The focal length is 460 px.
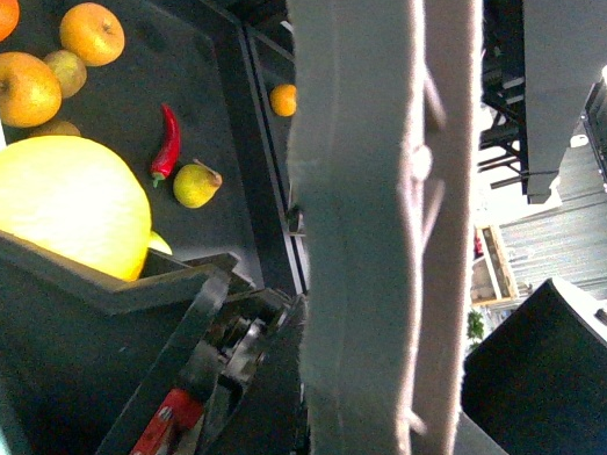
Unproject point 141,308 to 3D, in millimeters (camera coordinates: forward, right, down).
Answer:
(98, -35, 17)

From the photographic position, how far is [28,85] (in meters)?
0.474

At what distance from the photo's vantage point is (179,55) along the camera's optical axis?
0.845 meters

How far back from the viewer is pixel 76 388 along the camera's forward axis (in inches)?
4.02

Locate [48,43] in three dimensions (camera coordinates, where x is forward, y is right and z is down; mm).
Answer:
(587, -337, -243)

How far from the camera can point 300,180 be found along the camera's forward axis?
5.8 cm

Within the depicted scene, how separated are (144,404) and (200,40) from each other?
3.103ft

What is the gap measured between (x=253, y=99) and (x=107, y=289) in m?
0.877

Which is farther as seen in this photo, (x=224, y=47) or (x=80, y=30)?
(x=224, y=47)

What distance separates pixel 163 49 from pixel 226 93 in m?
0.174

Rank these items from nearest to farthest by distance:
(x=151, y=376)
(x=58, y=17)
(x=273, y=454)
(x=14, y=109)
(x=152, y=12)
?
1. (x=273, y=454)
2. (x=151, y=376)
3. (x=14, y=109)
4. (x=58, y=17)
5. (x=152, y=12)

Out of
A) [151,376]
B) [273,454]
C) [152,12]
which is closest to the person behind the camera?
[273,454]

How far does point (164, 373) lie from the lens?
0.316 feet

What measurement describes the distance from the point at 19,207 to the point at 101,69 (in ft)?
2.058

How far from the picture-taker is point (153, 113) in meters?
0.744

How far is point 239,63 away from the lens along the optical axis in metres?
0.947

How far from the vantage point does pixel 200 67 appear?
2.943 feet

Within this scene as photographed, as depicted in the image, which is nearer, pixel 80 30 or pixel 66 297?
pixel 66 297

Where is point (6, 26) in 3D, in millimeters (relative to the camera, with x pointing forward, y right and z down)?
(484, -326, -221)

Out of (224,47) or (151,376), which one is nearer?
(151,376)

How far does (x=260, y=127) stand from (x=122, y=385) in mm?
858

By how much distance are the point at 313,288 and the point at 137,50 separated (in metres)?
0.794

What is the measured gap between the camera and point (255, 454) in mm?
64
